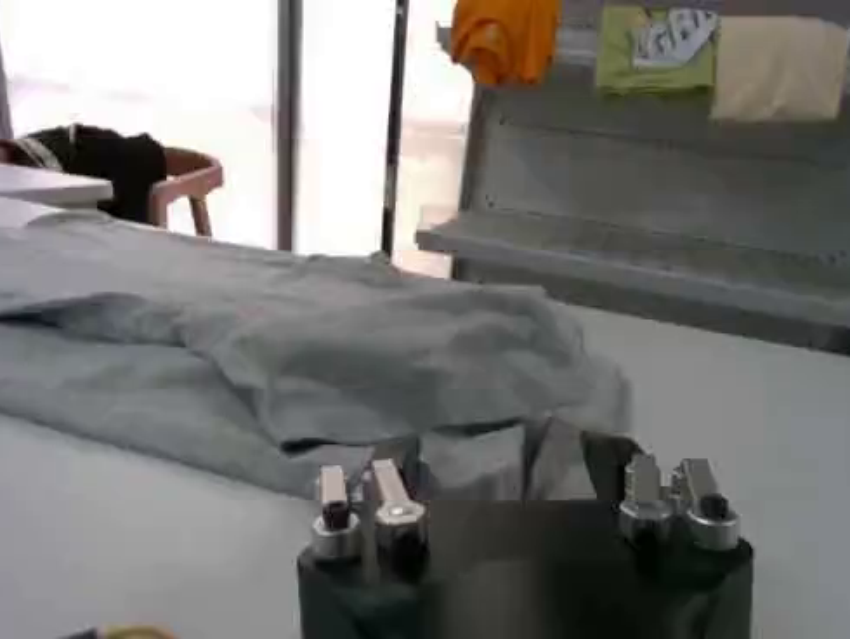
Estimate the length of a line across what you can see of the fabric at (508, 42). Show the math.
Physical size ≈ 17.6 cm
Endpoints: (453, 42), (554, 42)
Size in pixels = 554 − 453 = 101 px
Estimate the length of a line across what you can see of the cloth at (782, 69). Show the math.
Physical size ≈ 18.8 cm
Endpoints: (717, 69), (845, 69)
Size in pixels = 845 − 717 = 128 px
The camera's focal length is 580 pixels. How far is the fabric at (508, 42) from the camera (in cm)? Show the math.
Distance from the camera = focal length × physical size / size in pixels = 580 × 17.6 / 101 = 101.1 cm
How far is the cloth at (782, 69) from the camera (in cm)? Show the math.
Distance from the camera = focal length × physical size / size in pixels = 580 × 18.8 / 128 = 85.2 cm
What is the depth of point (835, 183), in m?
1.231
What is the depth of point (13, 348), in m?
0.319
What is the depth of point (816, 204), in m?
1.253
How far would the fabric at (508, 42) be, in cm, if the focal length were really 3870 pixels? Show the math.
Distance from the camera = focal length × physical size / size in pixels = 3870 × 17.6 / 101 = 674.4 cm
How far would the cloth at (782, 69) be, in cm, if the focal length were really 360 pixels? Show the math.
Distance from the camera = focal length × physical size / size in pixels = 360 × 18.8 / 128 = 52.9 cm
